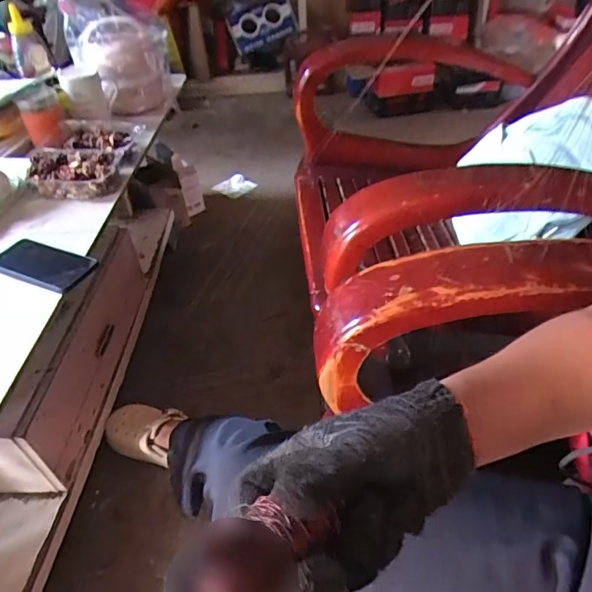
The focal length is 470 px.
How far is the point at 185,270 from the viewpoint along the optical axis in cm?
126.5

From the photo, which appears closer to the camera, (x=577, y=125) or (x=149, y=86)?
(x=577, y=125)

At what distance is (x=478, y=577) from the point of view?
420mm

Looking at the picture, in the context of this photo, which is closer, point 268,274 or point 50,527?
point 50,527

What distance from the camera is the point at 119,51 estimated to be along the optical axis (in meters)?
0.95

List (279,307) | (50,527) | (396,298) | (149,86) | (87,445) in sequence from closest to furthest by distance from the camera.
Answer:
(396,298)
(50,527)
(87,445)
(149,86)
(279,307)

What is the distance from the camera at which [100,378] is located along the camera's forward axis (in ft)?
2.92

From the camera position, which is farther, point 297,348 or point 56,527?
point 297,348

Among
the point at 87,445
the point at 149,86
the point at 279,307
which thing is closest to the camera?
the point at 87,445

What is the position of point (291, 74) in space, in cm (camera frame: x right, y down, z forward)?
(-1.8, -87.6, 184.2)

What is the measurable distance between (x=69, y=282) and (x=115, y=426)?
1.213 feet

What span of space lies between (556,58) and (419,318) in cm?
113.1

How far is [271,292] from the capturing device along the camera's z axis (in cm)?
121.9

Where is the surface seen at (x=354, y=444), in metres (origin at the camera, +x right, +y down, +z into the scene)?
(0.029, 0.072, 0.226)

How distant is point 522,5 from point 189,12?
4.614 ft

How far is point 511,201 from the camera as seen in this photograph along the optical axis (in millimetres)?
559

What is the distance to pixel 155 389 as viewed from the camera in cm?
108.9

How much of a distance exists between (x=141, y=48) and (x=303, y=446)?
990 mm

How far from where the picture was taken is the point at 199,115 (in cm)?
175.4

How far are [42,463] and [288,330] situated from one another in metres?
0.61

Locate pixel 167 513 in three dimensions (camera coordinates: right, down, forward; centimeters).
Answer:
(-23.6, 40.0, 85.6)

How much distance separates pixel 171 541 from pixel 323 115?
158.4cm

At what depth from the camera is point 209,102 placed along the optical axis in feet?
5.93
